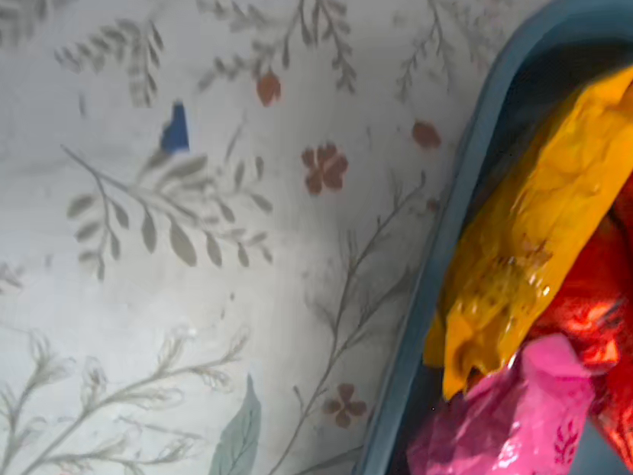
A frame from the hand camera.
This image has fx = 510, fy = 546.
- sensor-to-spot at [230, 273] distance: 19 centimetres.
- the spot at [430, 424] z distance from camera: 15 centimetres.
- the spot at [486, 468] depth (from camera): 13 centimetres.
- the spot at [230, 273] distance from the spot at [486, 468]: 10 centimetres.
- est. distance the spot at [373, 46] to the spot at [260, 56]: 4 centimetres.
